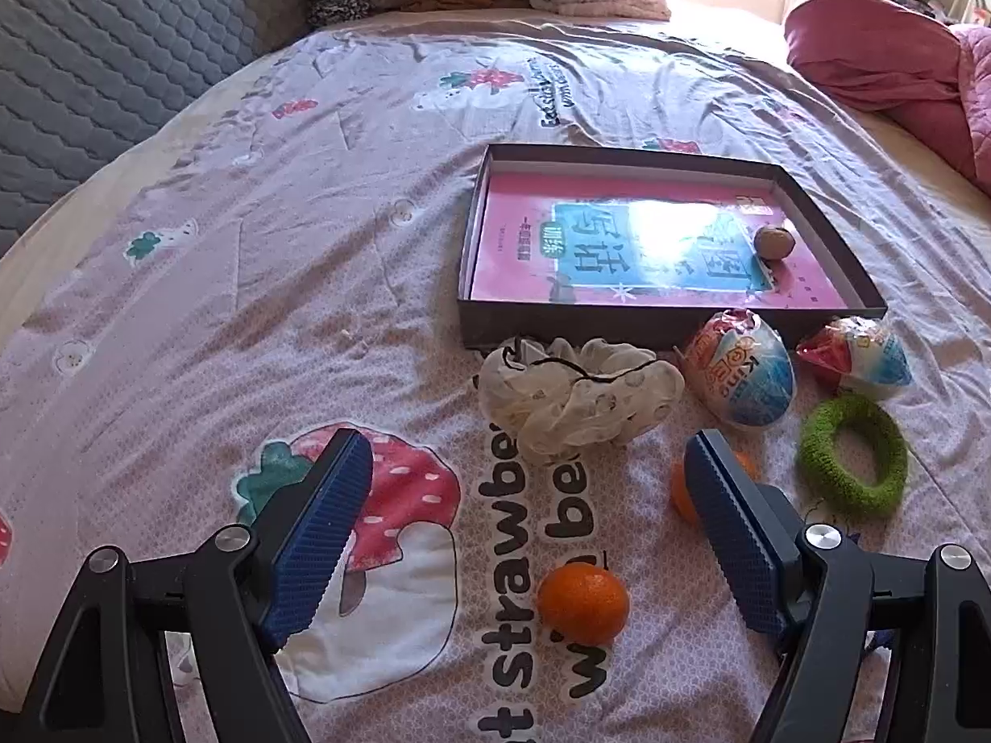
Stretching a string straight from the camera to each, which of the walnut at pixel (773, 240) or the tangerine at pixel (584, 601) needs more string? the walnut
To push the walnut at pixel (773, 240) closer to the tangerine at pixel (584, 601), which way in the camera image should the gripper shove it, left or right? left
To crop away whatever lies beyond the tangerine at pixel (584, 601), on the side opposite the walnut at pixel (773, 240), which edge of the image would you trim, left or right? left
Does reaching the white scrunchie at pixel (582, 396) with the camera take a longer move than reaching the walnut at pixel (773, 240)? no
